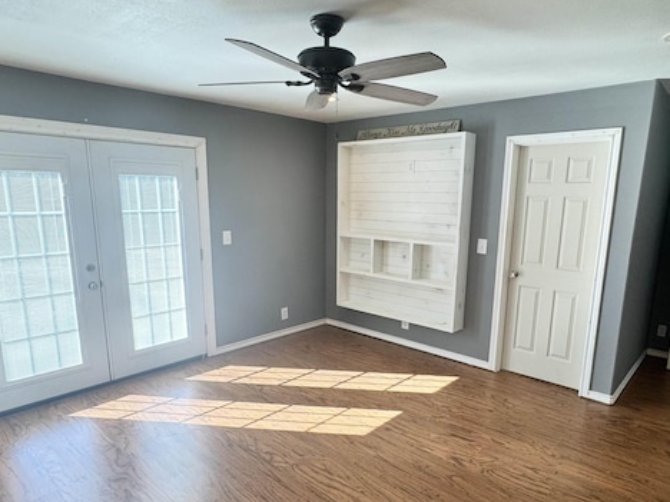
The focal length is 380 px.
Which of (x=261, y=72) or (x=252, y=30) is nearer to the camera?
(x=252, y=30)

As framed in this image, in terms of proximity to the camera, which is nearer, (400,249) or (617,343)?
(617,343)

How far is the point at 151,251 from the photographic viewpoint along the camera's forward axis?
3.41 metres

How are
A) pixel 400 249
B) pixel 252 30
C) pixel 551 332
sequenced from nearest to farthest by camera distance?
1. pixel 252 30
2. pixel 551 332
3. pixel 400 249

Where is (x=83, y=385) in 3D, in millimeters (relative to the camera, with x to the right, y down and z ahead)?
(-1967, 1056, 3206)

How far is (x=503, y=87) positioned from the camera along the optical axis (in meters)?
2.78

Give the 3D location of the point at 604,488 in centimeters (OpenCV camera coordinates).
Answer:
(152, 133, 207)

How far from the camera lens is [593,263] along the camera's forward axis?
2916 mm

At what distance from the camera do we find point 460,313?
356cm

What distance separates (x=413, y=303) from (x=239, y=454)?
7.29 feet

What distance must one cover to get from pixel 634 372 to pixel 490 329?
4.70 ft

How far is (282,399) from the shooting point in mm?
3099

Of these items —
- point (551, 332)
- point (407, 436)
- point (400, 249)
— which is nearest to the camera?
point (407, 436)

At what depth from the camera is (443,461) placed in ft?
7.71

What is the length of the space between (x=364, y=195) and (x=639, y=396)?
122 inches

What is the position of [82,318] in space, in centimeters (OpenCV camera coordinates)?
(-193, 51, 311)

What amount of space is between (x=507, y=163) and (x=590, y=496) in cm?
240

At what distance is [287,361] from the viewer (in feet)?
12.5

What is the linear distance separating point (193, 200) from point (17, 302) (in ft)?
4.70

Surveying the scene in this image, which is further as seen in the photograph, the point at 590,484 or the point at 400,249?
the point at 400,249

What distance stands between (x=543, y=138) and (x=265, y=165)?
2.66 m

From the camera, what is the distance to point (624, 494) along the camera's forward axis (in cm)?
203

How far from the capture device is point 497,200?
329 centimetres
